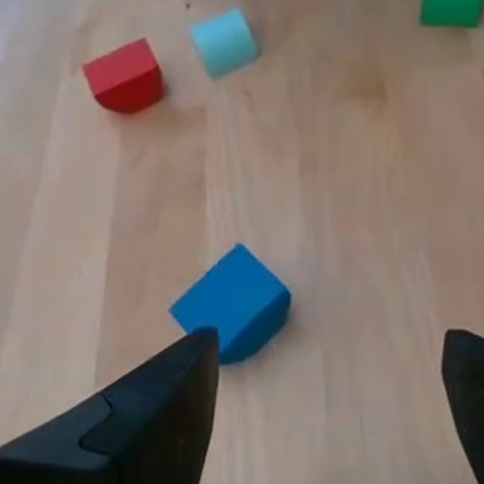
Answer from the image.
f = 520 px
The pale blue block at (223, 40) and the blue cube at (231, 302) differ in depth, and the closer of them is the blue cube.
